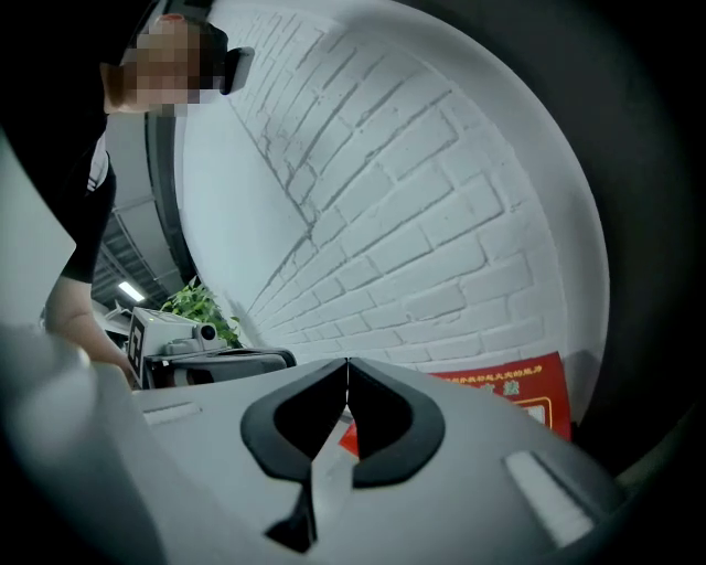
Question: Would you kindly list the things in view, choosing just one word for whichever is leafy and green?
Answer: Plant

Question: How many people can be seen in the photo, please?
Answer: Just one person

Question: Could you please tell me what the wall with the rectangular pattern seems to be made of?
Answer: It seems to be made of bricks painted white.

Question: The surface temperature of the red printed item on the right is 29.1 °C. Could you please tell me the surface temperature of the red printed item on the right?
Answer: The surface temperature of the red printed item is 29.1 °C.

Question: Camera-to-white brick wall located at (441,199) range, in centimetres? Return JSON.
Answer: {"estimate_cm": 22.2}

